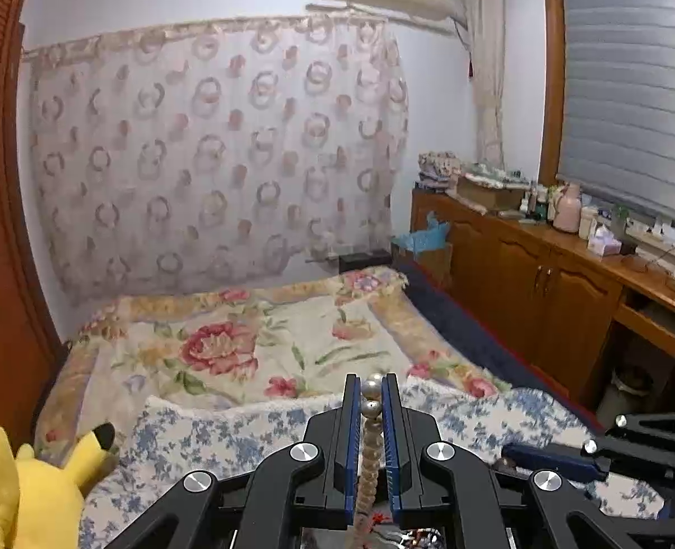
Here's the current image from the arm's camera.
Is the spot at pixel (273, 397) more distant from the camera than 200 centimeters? no
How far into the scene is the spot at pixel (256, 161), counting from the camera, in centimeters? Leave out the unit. 186.4
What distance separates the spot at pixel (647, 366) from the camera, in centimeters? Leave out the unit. 115.4
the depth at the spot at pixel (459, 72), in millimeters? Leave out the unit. 2030
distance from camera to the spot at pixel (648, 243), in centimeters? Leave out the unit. 111.4
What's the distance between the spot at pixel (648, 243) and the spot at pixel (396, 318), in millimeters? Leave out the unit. 1277
